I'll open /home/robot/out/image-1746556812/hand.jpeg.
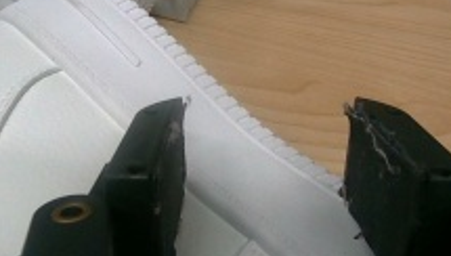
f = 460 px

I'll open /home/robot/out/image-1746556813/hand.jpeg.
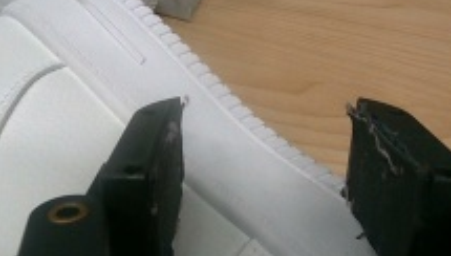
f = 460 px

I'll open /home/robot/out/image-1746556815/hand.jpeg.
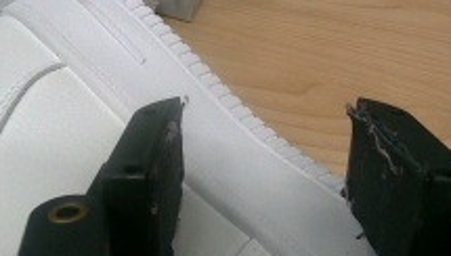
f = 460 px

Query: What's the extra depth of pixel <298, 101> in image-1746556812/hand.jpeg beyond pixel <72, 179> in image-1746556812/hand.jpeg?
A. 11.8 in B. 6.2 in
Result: B.
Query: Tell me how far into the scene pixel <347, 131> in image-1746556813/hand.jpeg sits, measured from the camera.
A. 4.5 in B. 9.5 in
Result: B.
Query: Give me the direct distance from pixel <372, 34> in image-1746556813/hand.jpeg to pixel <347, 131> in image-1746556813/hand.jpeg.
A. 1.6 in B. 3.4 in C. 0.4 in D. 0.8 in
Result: B.
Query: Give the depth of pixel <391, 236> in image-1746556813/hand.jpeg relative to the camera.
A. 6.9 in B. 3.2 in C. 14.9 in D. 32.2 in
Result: B.
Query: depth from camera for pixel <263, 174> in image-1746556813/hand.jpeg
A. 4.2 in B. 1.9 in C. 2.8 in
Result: A.
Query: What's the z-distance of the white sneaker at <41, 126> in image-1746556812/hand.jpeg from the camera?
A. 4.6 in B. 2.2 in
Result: A.
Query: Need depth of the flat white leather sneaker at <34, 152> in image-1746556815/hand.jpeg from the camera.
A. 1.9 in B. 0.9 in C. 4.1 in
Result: C.
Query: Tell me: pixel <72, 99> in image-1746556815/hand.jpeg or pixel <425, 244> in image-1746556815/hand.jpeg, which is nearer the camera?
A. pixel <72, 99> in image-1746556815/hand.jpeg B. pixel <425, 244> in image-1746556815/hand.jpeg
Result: B.
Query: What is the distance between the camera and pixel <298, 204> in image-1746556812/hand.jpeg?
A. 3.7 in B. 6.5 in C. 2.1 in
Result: A.
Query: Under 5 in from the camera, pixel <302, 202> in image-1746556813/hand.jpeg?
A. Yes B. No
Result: A.
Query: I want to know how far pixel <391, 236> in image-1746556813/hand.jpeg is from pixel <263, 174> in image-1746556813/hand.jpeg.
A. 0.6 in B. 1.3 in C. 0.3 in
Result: B.
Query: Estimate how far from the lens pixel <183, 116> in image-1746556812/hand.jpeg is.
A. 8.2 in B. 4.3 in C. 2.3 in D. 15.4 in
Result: B.
